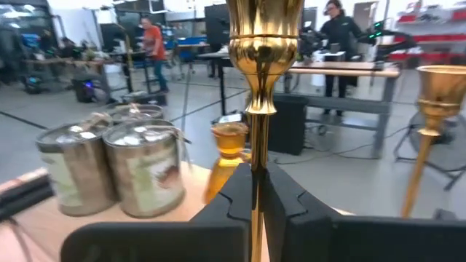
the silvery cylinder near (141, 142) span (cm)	11.1
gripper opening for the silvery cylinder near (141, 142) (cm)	6.9
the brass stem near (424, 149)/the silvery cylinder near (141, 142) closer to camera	brass stem
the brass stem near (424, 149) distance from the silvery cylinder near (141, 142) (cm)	24.1
